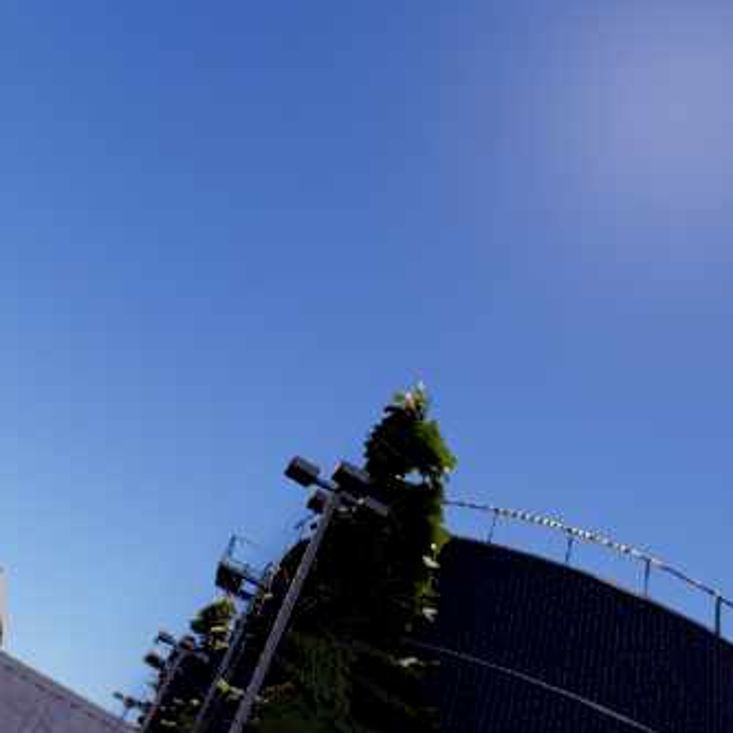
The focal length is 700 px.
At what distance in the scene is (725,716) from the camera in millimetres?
19070

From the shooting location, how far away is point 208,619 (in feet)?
168

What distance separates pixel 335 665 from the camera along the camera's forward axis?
1566cm

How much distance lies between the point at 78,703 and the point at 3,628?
84.2 feet

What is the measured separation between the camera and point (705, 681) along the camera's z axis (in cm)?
1928

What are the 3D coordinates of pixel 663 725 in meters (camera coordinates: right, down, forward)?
(6.88, 8.13, 18.35)

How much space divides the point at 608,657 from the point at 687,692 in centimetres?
201

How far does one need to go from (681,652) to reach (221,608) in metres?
39.0

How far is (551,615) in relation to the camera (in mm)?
19430

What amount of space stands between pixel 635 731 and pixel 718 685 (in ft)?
9.60

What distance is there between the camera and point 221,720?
73.2 ft

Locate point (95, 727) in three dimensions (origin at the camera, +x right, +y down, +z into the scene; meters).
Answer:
(-22.19, 28.45, 61.25)

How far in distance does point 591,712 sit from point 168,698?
2909 cm

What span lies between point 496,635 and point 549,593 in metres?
1.81

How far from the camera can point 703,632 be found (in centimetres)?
1994

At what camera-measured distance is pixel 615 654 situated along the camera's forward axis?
18982 mm

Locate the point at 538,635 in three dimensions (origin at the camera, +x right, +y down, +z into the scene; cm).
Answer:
(422, 648, 1914)

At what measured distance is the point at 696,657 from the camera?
64.0 feet
